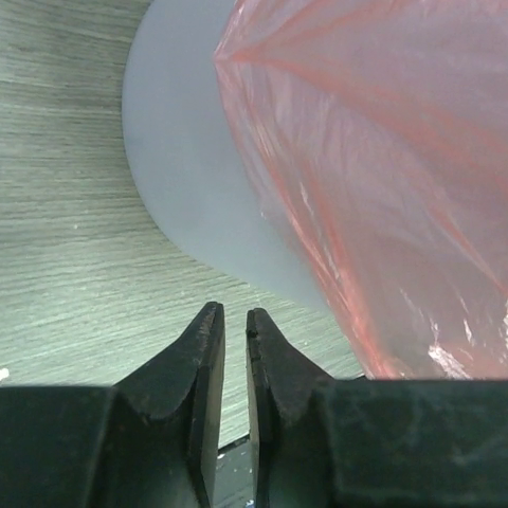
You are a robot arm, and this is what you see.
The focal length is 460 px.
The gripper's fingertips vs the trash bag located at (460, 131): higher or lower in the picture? In the picture, the gripper's fingertips appear lower than the trash bag located at (460, 131).
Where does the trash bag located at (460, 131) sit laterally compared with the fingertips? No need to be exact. Roughly 5 cm right.
